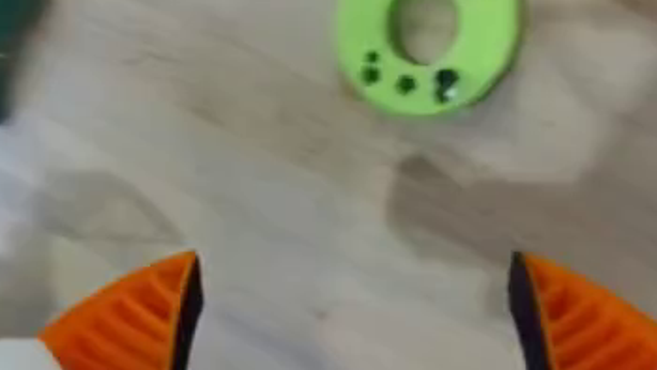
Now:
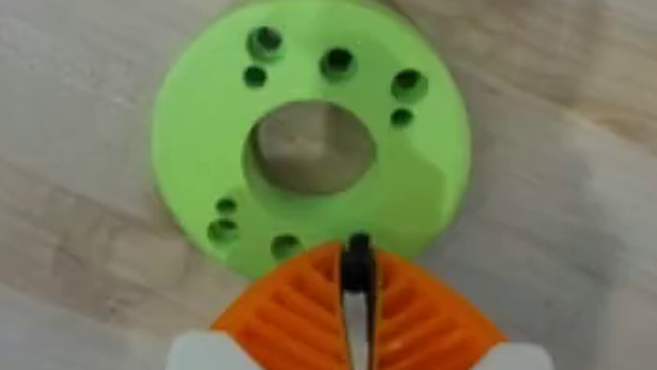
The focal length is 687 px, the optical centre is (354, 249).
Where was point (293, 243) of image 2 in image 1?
[411, 86]
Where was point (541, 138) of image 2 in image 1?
[576, 16]
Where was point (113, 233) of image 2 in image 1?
[311, 99]
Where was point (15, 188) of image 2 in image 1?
[261, 71]
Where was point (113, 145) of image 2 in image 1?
[316, 39]
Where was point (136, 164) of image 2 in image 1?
[327, 51]
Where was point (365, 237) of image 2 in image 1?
[455, 72]
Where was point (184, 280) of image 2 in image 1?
[350, 133]
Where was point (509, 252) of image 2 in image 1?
[564, 106]
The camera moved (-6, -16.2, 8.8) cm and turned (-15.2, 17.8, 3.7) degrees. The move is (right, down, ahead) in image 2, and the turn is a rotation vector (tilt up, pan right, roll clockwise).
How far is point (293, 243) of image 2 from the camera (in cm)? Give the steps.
In image 1: (411, 86)
Lens distortion: small
Without the rotation = (411, 86) rotated by (15.2, -17.8, -3.7) degrees = (169, -130)
Shift in y = -130 - 243 = -373 px
Pixels from centre = -130 - 249 = -379 px
Depth = (focal length * move down - pixels from centre * move ahead) / shift = (687 * (-16.2) - (-379) * 8.8) / (-373) = (-11129.4 - (-3335.2)) / (-373) = -7794.2 / (-373) = 20.9 cm
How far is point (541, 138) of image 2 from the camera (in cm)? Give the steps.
In image 1: (576, 16)
Lens distortion: small
Without the rotation = (576, 16) rotated by (15.2, -17.8, -3.7) degrees = (346, -204)
Shift in y = -204 - 138 = -342 px
Pixels from centre = -204 - 249 = -453 px
Depth = (focal length * move down - pixels from centre * move ahead) / shift = (687 * (-16.2) - (-453) * 8.8) / (-342) = (-11129.4 - (-3986.4)) / (-342) = -7143 / (-342) = 20.9 cm
